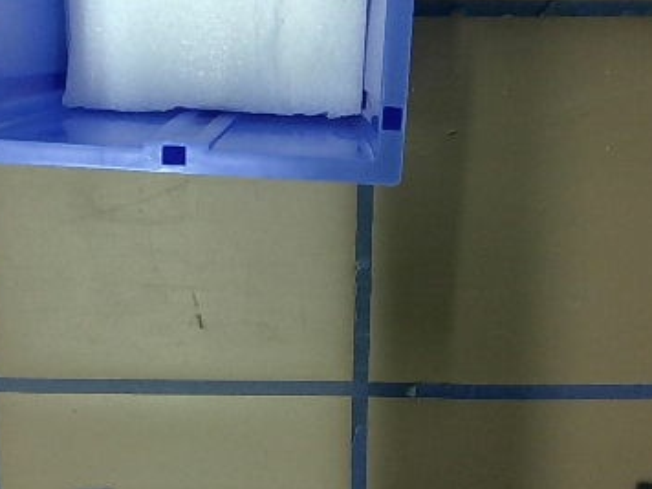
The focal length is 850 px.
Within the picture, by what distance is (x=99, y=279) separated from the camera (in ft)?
1.741

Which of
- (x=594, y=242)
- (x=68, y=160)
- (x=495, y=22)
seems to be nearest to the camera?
(x=68, y=160)

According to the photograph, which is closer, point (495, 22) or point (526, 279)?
point (495, 22)

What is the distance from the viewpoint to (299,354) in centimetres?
54.4

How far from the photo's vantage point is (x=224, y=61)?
46.5cm

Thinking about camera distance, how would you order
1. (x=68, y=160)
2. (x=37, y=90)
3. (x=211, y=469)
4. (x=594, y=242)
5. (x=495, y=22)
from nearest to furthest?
(x=68, y=160), (x=37, y=90), (x=495, y=22), (x=594, y=242), (x=211, y=469)

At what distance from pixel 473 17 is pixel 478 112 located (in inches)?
2.21

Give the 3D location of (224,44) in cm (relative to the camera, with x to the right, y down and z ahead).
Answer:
(-5.6, -11.0, 46.3)

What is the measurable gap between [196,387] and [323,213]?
140 mm

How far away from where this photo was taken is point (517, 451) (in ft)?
1.846

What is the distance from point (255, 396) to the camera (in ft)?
1.808

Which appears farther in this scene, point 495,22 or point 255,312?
point 255,312

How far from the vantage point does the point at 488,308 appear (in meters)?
0.539

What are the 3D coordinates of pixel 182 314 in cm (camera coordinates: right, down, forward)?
(-9.1, 4.4, 53.7)

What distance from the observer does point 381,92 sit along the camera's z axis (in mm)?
370

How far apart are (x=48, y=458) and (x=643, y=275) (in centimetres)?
39.9

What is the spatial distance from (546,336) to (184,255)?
23.4 centimetres

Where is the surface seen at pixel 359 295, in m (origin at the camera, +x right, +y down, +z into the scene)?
(0.021, 0.032, 0.536)

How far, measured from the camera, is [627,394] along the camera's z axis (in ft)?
1.817

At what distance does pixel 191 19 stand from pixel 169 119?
0.185 ft

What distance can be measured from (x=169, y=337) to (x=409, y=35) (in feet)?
0.884

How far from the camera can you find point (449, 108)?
1.665 feet

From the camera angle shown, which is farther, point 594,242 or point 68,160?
point 594,242
